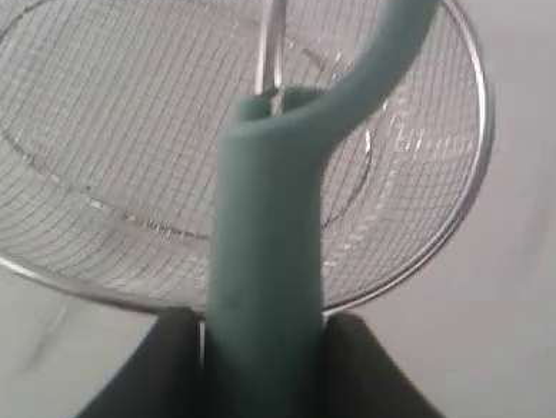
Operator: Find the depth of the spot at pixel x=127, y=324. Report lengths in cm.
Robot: 34.3 cm.
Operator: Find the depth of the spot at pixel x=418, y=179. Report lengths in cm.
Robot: 33.0 cm.
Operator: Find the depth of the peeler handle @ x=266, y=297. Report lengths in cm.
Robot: 10.6 cm.
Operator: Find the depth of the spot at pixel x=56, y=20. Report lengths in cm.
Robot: 38.8 cm.
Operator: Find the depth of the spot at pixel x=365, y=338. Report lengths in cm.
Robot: 10.4 cm.
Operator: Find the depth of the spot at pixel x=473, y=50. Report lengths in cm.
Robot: 29.7 cm.
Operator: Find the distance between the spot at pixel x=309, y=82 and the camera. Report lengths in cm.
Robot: 36.9 cm.
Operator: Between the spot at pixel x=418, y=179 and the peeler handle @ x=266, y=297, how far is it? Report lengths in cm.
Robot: 23.6 cm.
